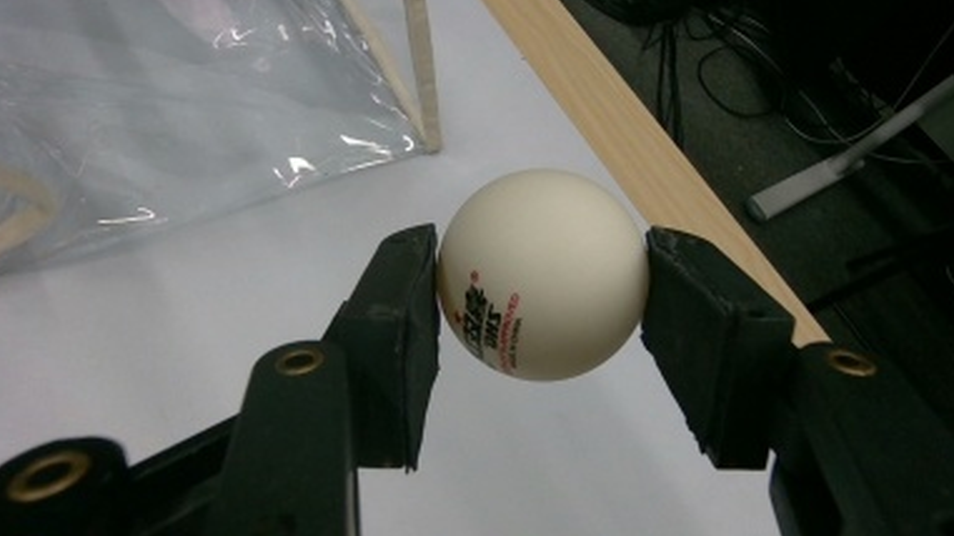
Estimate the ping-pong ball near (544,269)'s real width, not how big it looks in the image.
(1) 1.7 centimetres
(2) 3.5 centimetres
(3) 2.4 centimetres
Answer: (2)
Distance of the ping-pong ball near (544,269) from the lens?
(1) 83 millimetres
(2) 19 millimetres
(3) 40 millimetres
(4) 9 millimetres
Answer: (1)
